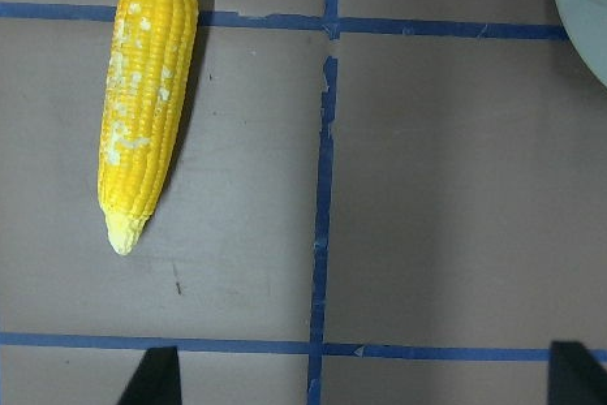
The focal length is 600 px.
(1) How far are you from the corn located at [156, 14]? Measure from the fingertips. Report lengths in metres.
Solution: 0.260
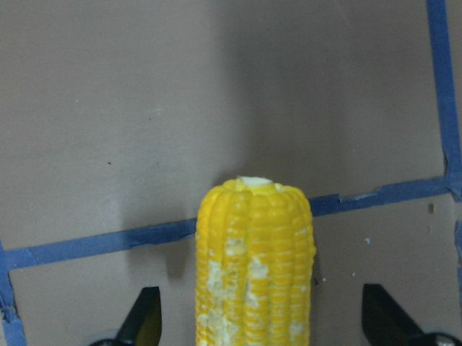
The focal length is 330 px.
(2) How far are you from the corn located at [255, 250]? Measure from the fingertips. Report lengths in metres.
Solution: 0.049
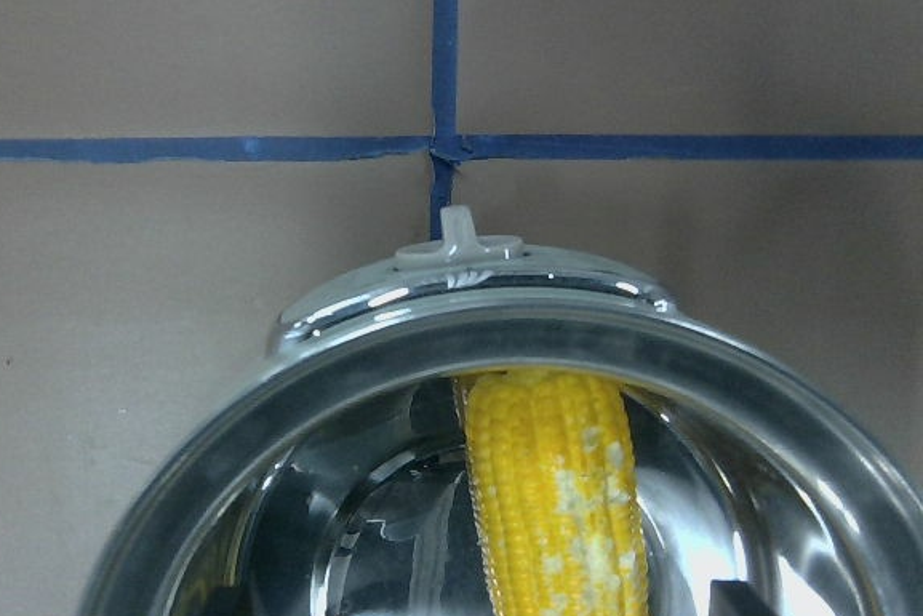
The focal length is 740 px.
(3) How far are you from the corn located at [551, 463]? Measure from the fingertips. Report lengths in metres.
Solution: 0.069
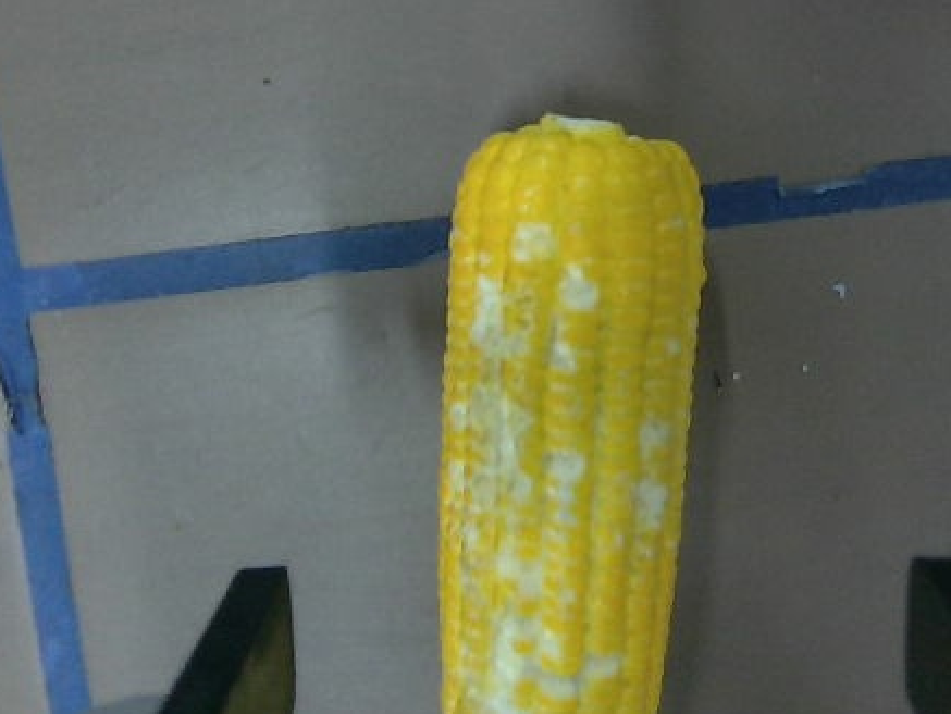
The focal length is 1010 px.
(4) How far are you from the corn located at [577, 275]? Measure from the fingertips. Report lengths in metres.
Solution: 0.052
